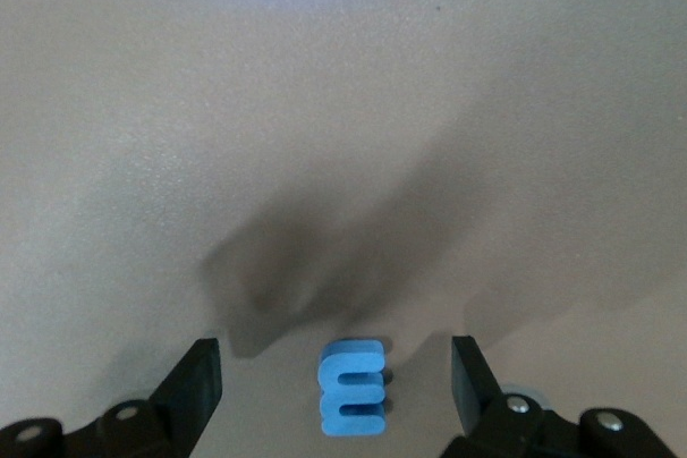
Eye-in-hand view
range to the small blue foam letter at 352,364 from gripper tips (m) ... 0.011
